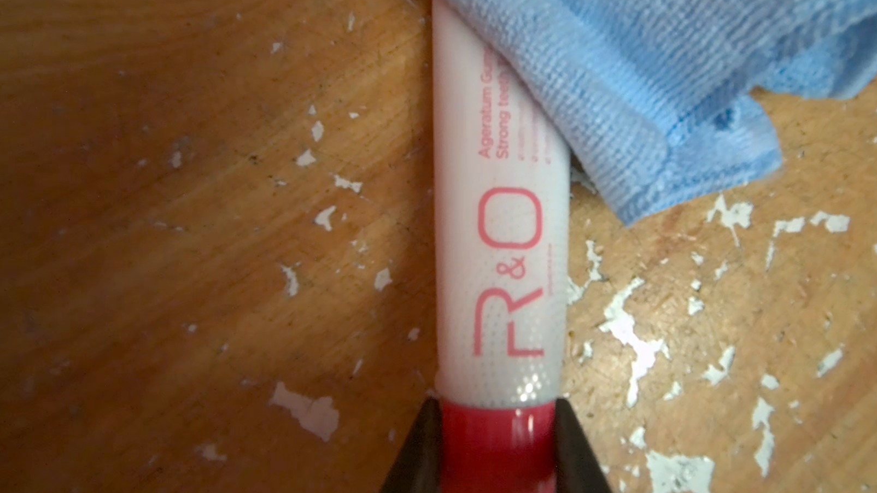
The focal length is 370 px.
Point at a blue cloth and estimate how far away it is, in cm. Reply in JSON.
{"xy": [673, 47], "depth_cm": 8.8}
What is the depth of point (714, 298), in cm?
11.9
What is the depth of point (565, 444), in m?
0.07
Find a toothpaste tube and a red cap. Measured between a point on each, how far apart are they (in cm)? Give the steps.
Toothpaste tube: at (498, 263), depth ≈ 8.4 cm
Red cap: at (496, 461), depth ≈ 7.8 cm
Offset in the image plane ≈ 3.9 cm
Depth offset = 8.4 - 7.8 = 0.6 cm
Straight-line distance = √(offset in the image plane² + depth offset²) = √(3.9² + 0.6²) = 3.9 cm
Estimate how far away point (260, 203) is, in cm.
10.1
